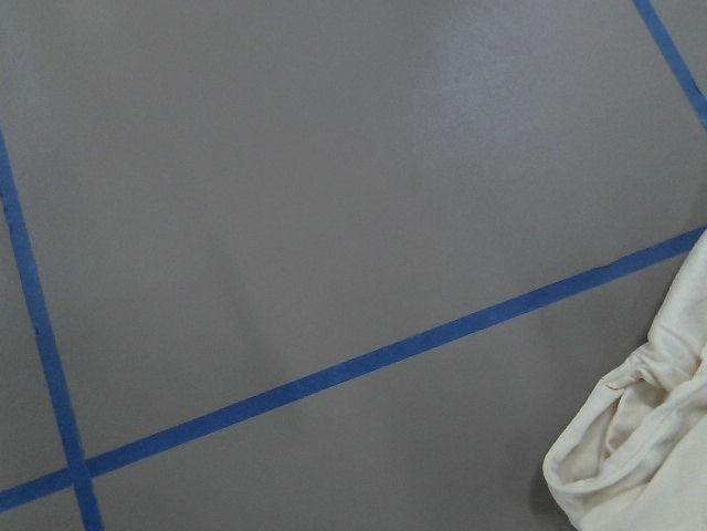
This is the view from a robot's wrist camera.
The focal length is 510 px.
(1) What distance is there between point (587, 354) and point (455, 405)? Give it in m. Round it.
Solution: The distance from point (587, 354) to point (455, 405) is 0.08 m.
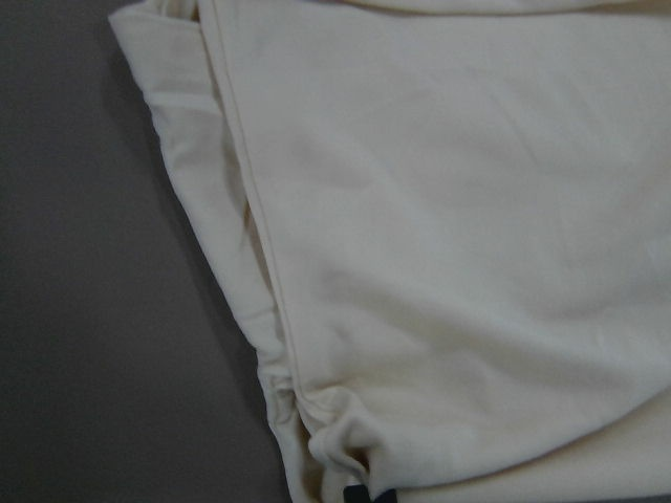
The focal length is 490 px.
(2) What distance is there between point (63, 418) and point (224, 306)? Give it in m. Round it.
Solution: The distance from point (63, 418) to point (224, 306) is 0.07 m.
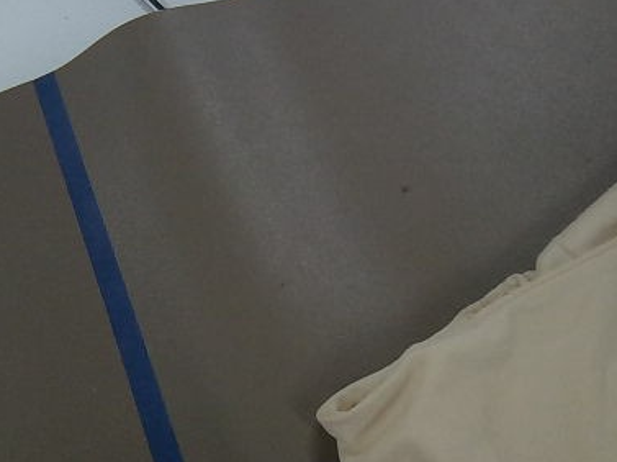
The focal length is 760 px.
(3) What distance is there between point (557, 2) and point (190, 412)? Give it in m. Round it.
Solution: The distance from point (557, 2) to point (190, 412) is 0.23 m.
